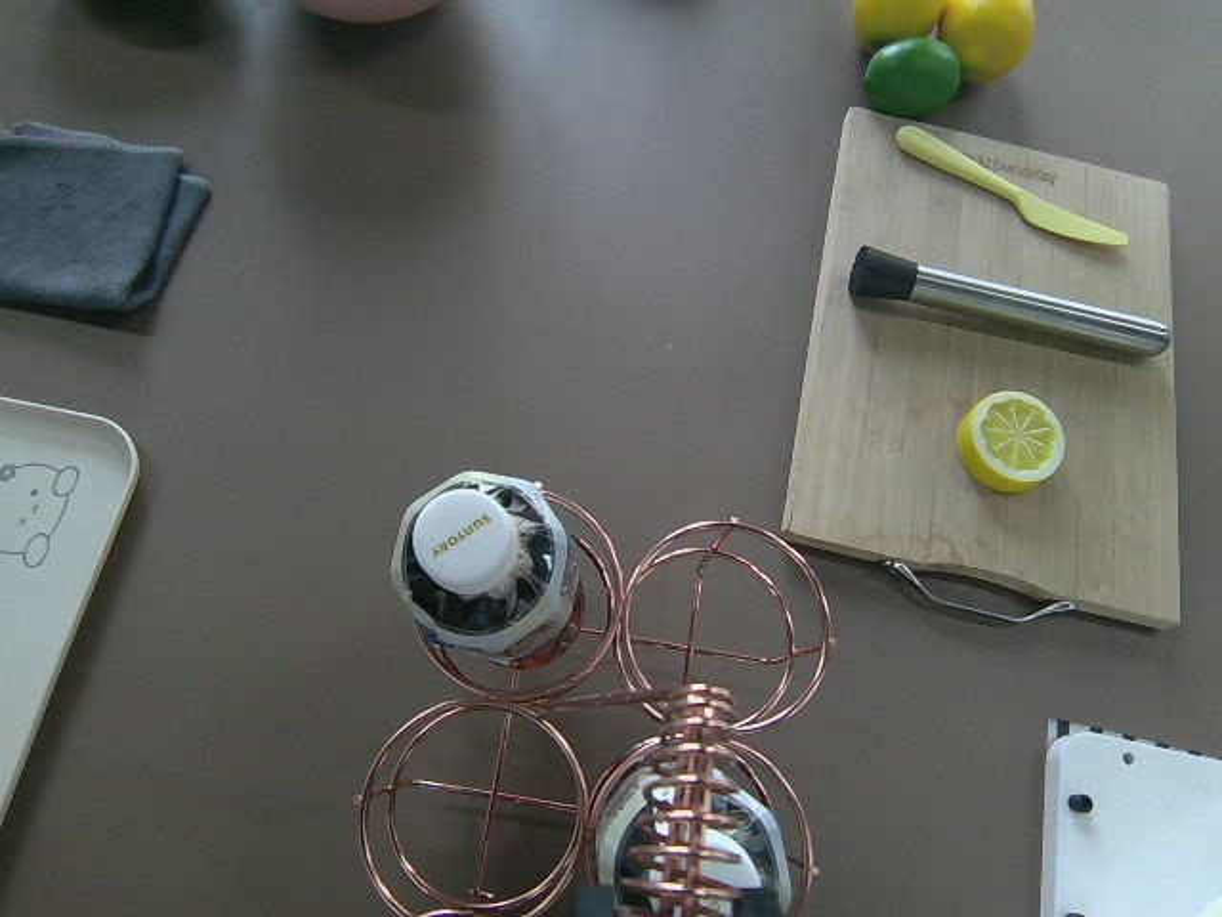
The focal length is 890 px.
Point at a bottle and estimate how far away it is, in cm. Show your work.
Pixel: (485, 554)
Endpoints: (474, 653), (506, 478)
Apparent span = √((506 - 474)² + (653 - 478)²) = 178 px
Physical span ≈ 6.9 cm
Distance from the camera = focal length · physical span / apparent span = 890 · 6.9 / 178 = 34.5 cm
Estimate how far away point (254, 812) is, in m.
0.452
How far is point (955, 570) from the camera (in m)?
0.521
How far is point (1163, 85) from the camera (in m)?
0.691
